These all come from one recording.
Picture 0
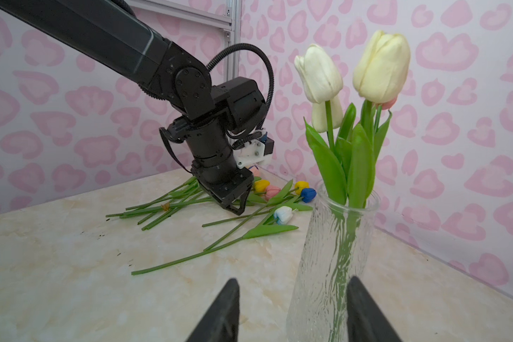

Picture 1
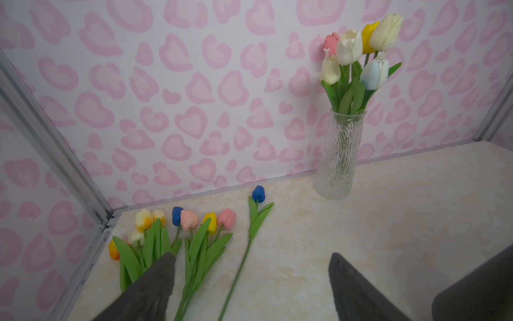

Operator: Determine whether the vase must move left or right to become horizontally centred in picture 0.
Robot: Left.
